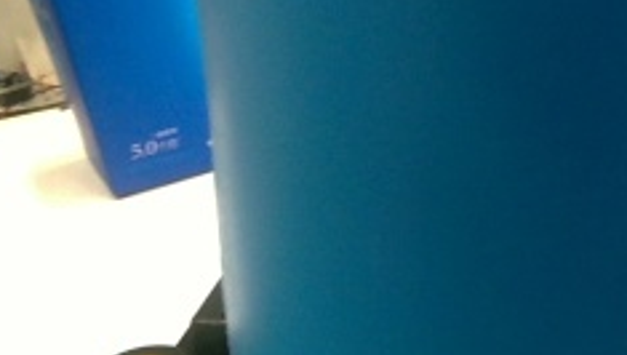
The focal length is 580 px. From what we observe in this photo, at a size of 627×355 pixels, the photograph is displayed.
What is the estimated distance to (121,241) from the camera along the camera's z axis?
0.392 m

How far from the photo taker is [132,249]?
382 mm

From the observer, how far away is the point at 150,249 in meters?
0.379

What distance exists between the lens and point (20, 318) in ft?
1.095

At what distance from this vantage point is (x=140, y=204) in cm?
43.5

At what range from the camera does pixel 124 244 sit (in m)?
0.390

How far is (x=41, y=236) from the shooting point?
412mm

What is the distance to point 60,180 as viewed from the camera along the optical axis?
19.06 inches

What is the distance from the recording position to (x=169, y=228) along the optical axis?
39.9 cm
